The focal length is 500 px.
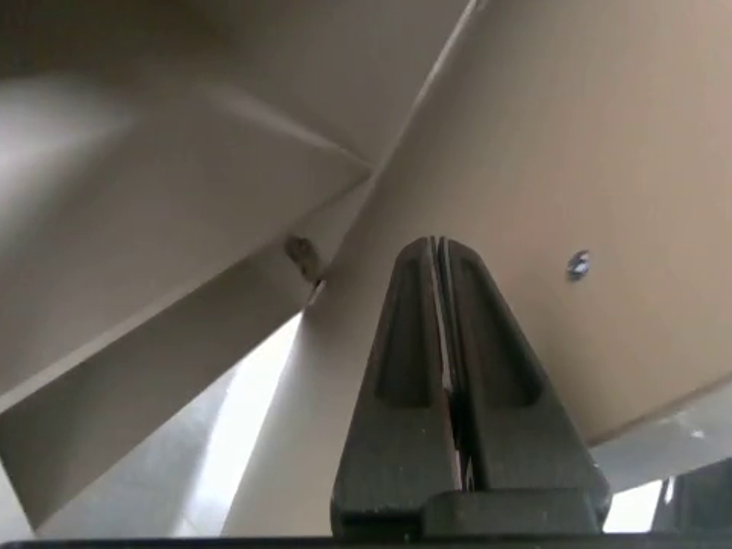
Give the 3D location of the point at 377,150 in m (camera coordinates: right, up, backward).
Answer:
(0.012, 0.118, -0.478)

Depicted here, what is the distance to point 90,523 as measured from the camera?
21.86 inches

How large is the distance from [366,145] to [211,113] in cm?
14.1

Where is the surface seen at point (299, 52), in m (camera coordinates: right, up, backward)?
(-0.060, 0.204, -0.466)

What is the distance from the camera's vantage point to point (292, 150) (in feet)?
1.516

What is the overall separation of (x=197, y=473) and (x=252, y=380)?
14.0 centimetres

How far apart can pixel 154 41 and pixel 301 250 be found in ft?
0.827

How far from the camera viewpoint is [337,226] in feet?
1.798

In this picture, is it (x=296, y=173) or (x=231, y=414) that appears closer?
(x=296, y=173)

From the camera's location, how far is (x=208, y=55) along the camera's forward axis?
48.6 cm

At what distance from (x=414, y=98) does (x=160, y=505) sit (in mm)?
534

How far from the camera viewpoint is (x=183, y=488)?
2.018 ft

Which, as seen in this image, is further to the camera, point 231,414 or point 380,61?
point 231,414

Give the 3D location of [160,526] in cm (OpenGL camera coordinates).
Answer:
(-23.6, -29.2, -58.7)

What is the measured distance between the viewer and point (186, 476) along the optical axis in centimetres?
62.4

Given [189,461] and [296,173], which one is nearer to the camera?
[296,173]

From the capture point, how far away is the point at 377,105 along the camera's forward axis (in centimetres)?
45.3

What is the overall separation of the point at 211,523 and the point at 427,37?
58.7cm

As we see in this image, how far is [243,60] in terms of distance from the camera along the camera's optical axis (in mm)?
498

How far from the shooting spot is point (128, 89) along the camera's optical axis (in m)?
0.421

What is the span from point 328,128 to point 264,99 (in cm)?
6.5
